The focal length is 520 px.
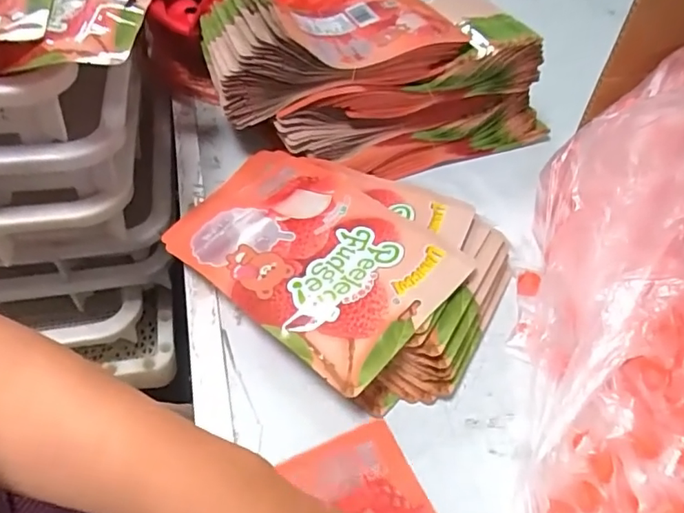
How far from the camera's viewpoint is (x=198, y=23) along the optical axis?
567 millimetres

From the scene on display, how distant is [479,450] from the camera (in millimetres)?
375

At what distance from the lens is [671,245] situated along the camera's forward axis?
1.168ft

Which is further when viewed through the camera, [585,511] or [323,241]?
[323,241]

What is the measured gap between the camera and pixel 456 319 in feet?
1.308

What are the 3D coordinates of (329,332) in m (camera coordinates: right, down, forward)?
(-0.009, 0.054, 0.380)

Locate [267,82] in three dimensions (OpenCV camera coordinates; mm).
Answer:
(-72, -167, 494)

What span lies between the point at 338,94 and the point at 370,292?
22.5 cm

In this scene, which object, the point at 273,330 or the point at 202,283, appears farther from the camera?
the point at 202,283

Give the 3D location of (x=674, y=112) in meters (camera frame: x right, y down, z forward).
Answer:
(0.239, -0.104, 0.376)

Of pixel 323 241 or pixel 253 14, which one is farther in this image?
pixel 253 14

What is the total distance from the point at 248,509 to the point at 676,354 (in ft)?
1.009

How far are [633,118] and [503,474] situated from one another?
0.267m

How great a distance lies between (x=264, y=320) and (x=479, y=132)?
35.0 centimetres

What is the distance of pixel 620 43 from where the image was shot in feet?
1.520

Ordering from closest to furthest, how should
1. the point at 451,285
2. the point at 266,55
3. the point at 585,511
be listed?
the point at 585,511
the point at 451,285
the point at 266,55

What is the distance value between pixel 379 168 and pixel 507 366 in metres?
0.240

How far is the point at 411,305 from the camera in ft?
1.293

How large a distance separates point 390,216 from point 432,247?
52 mm

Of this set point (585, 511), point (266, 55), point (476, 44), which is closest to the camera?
point (585, 511)

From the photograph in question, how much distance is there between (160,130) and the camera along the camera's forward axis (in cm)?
64.5

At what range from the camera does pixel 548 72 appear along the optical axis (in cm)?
96.0

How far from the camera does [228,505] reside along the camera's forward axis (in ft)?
0.731
